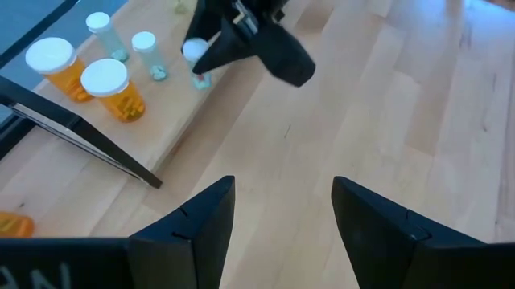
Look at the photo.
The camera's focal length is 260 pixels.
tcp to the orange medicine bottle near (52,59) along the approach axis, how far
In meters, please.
0.188 meters along the approach axis.
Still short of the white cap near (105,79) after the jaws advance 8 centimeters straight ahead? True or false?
True
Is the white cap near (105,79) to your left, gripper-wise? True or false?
True
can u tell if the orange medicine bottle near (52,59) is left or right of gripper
Left.
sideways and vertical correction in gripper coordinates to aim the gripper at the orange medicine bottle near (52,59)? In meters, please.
Go 0.229 meters left and 0.049 meters up.
